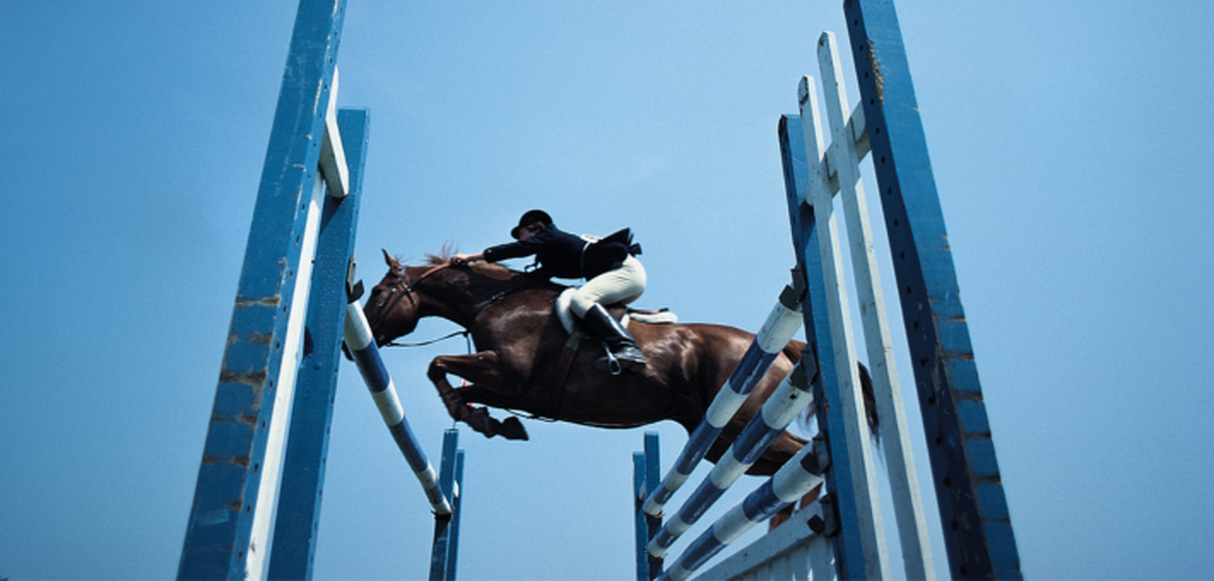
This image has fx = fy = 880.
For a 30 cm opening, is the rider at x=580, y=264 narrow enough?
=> No.
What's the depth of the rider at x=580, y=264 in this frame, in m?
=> About 4.531 m.
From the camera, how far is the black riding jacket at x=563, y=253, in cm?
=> About 453.4 cm.
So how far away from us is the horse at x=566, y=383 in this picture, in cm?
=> About 411.5 cm.
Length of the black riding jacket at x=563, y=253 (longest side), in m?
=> About 0.725 m.
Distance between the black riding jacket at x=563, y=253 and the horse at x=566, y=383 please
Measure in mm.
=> About 757 mm.
